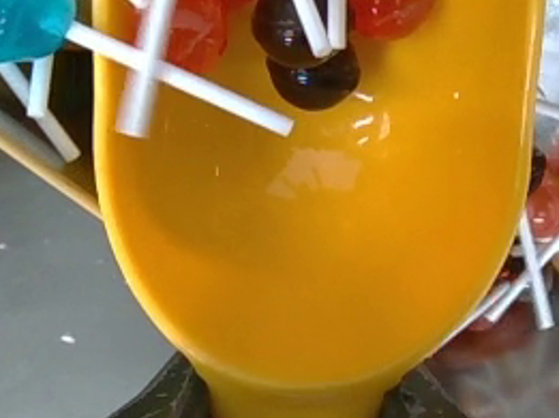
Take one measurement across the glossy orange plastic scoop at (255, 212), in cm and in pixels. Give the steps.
Real size ≈ 5.8 cm
Edges: (102, 197), (511, 237)
Size in the image = sqrt((511 - 102)^2 + (237 - 197)^2) = 411 px
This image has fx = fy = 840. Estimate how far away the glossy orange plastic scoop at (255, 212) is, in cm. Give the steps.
Depth = focal length * real size / size in the image = 840 * 5.8 / 411 = 11.9 cm
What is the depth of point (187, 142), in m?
0.13
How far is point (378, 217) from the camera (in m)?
0.13
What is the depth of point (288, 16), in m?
0.13
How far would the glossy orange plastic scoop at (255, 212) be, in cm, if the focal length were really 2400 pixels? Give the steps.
Depth = focal length * real size / size in the image = 2400 * 5.8 / 411 = 33.9 cm
